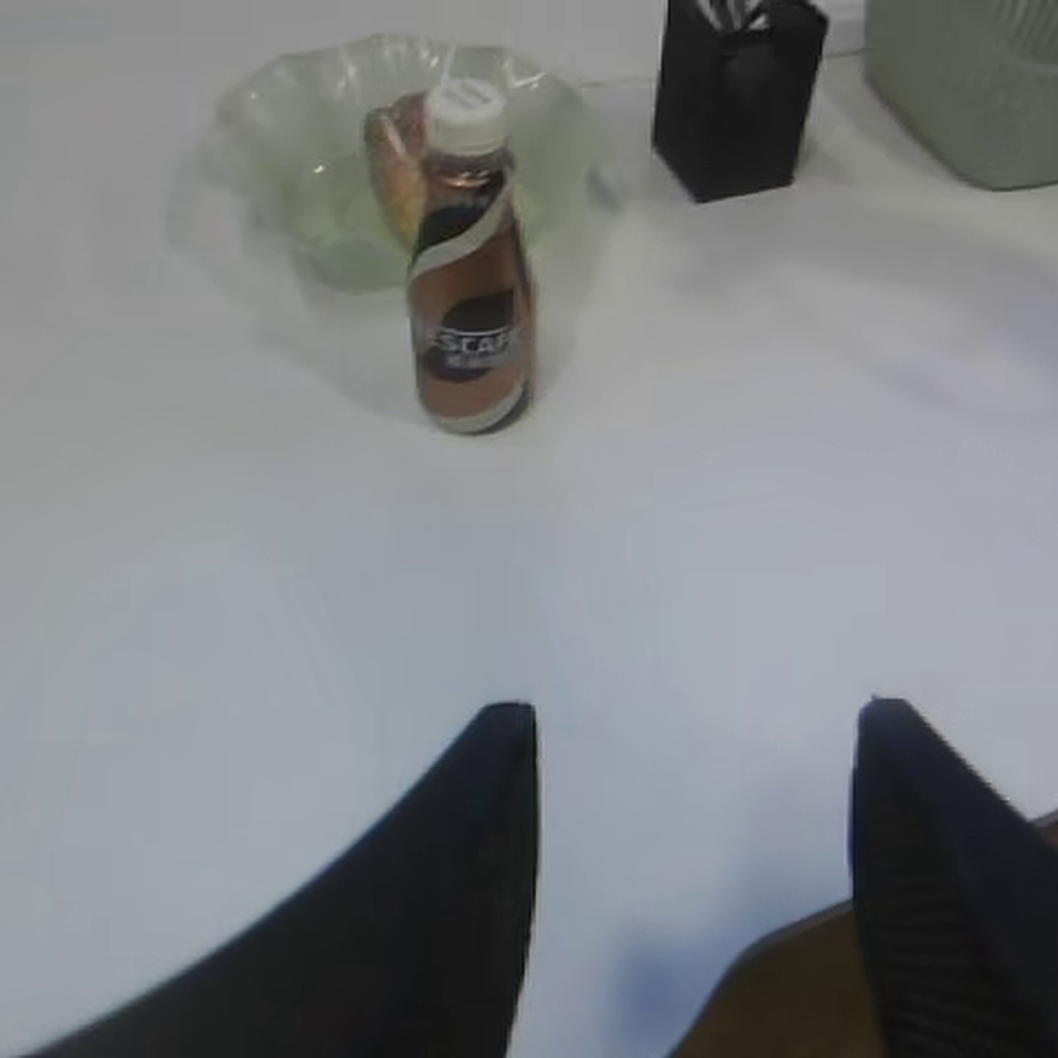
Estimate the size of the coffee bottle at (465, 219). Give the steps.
Physical size ≈ 16.3 cm
Edge pixels: (456, 80), (479, 432)
Size in the image = √((479 − 456)² + (432 − 80)²) = 353 px
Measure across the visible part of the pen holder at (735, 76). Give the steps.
Physical size ≈ 9.4 cm
Edge pixels: (657, 89), (808, 108)
Size in the image = √((808 − 657)² + (108 − 89)²) = 152 px
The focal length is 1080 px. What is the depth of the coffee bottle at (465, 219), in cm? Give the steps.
Distance from the camera = focal length × physical size / size in the image = 1080 × 16.3 / 353 = 49.9 cm
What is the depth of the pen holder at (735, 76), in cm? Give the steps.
Distance from the camera = focal length × physical size / size in the image = 1080 × 9.4 / 152 = 66.8 cm
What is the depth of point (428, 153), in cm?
43.2
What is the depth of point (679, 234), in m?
0.652
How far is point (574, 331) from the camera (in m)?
0.586
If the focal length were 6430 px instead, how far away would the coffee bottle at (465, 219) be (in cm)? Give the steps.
Distance from the camera = focal length × physical size / size in the image = 6430 × 16.3 / 353 = 296.9 cm
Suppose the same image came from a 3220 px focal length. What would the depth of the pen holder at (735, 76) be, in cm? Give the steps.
Distance from the camera = focal length × physical size / size in the image = 3220 × 9.4 / 152 = 199.1 cm
